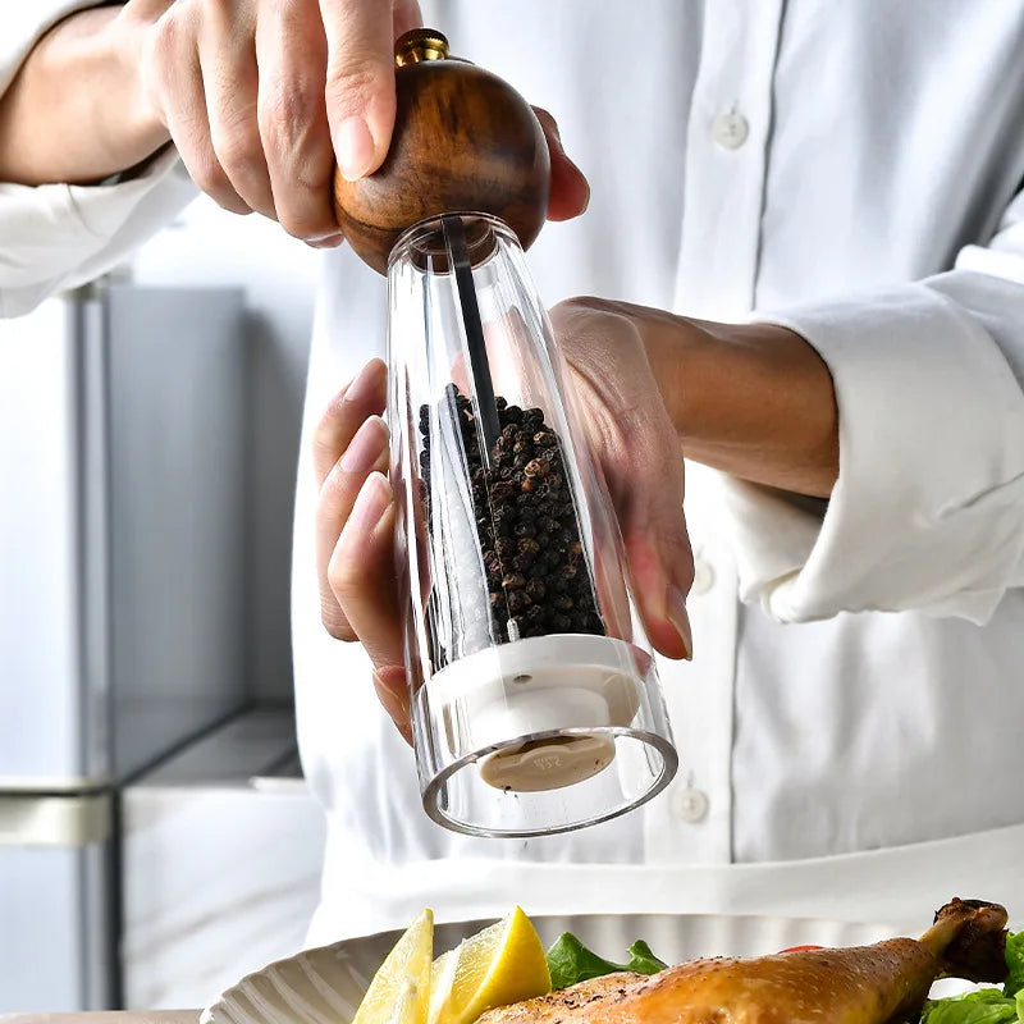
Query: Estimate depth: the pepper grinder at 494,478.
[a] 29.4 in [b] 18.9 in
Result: b
